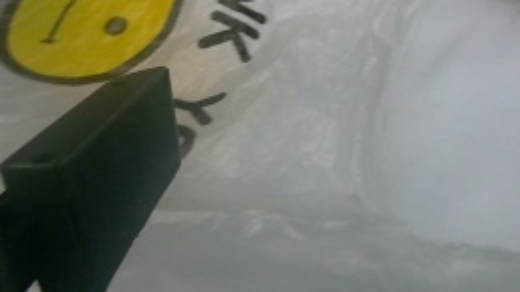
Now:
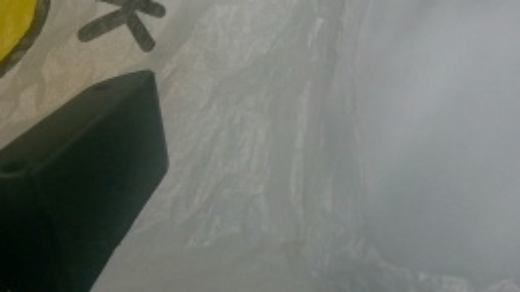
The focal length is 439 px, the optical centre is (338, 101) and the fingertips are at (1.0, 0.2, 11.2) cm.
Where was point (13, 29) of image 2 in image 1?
[147, 32]
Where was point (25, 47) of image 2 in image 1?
[155, 46]
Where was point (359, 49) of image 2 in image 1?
[390, 86]
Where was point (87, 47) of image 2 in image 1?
[203, 52]
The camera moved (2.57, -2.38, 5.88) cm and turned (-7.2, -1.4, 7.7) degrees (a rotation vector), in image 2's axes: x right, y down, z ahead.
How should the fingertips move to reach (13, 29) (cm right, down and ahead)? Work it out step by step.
Same point in image 1: (147, 32)
Lens distortion: small
Corrected for the turn = (147, 32) rotated by (7.2, 1.4, -7.7) degrees = (144, 1)
Shift in x = 144 − 13 = 131 px
Pixels from centre = 144 − 338 = -194 px
Depth = (focal length × move right − pixels from centre × move ahead) / shift = (439 × 2.57 − (-194) × 5.88) / 131 = (1128.23 − (-1140.72)) / 131 = 2268.95 / 131 = 17.3 cm
Right of the camera ≈ -13.0 cm
Down from the camera ≈ -2.9 cm
From the fingertips = (right, down, depth) − fingertips = (-13.0, -2.9, 17.3) − (1.0, 0.2, 11.2) = (-14.0, -3.1, 6.1) cm
Would the fingertips close on that exact spot? no
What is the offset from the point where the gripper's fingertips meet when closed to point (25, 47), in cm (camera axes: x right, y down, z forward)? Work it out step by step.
Same point in image 1: (155, 46)
Lens distortion: small
Corrected for the turn = (155, 46) rotated by (7.2, 1.4, -7.7) degrees = (154, 15)
Shift in x = 154 − 25 = 129 px
Pixels from centre = 154 − 338 = -184 px
Depth = (focal length × move right − pixels from centre × move ahead) / shift = (439 × 2.57 − (-184) × 5.88) / 129 = (1128.23 − (-1081.92)) / 129 = 2210.15 / 129 = 17.1 cm
Right of the camera ≈ -12.4 cm
Down from the camera ≈ -2.1 cm
From the fingertips = (right, down, depth) − fingertips = (-12.4, -2.1, 17.1) − (1.0, 0.2, 11.2) = (-13.4, -2.3, 5.9) cm
Would the fingertips close on that exact spot? no
